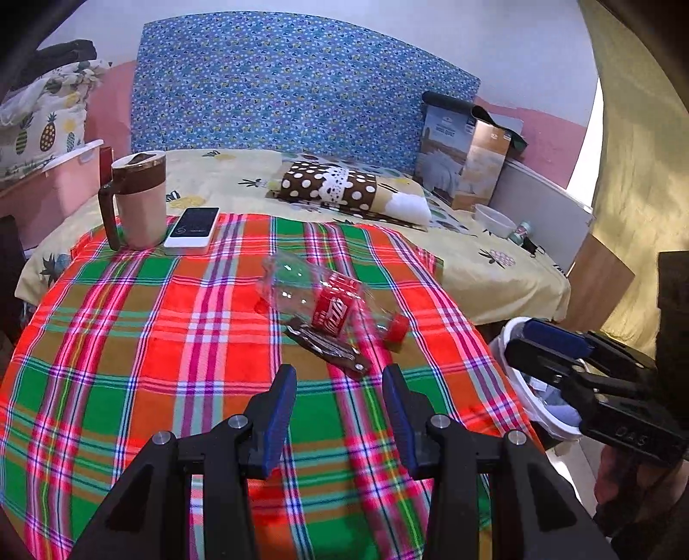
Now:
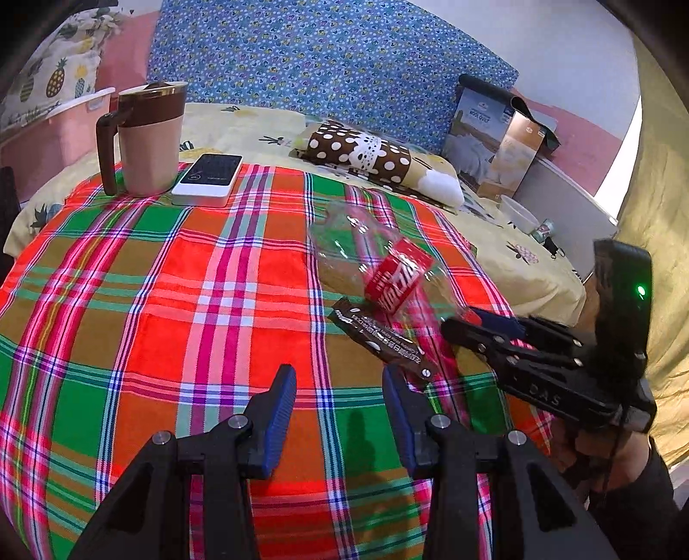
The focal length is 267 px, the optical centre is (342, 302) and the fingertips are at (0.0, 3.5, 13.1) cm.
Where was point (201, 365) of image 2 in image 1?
[192, 370]
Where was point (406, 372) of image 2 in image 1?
[345, 369]
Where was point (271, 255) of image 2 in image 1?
[241, 290]
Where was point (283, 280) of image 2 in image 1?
[250, 307]
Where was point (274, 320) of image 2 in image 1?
[243, 337]
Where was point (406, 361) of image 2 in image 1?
[344, 359]
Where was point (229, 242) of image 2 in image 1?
[210, 283]
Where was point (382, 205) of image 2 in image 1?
[336, 237]
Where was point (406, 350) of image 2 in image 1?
[343, 351]
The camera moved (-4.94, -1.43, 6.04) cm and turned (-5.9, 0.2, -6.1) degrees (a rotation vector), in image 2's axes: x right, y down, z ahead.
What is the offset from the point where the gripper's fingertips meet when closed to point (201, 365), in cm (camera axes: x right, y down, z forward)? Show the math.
Match in image 1: (192, 370)
Lens distortion: noticeable, but triangulation still works here
Corrected for the turn = (192, 370) rotated by (5.9, -0.2, 6.1) degrees = (189, 326)
Shift in y = 326 - 365 = -39 px
Pixels from centre = 326 - 302 = 24 px
Depth = (focal length × move down - pixels from centre × move ahead) / shift = (267 × (-1.43) - 24 × 6.04) / (-39) = (-381.81 - 144.96) / (-39) = -526.77 / (-39) = 13.5 cm
Right of the camera ≈ -8.1 cm
Down from the camera ≈ 3.7 cm
Offset = (right, down, depth) - fingertips = (-8.1, 3.7, 13.5) - (0.0, 3.5, 13.1) = (-8.1, 0.2, 0.4) cm
Between the fingers? no
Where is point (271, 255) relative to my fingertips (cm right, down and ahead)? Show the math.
Match in image 1: (241, 290)
Lens distortion: too large to triangulate
Depth by eye ≈ 21.8 cm
Right of the camera ≈ -6.0 cm
Down from the camera ≈ -3.9 cm
Offset = (right, down, depth) - fingertips = (-6.0, -3.9, 21.8) - (0.0, 3.5, 13.1) = (-6.0, -7.4, 8.7) cm
Between the fingers? no
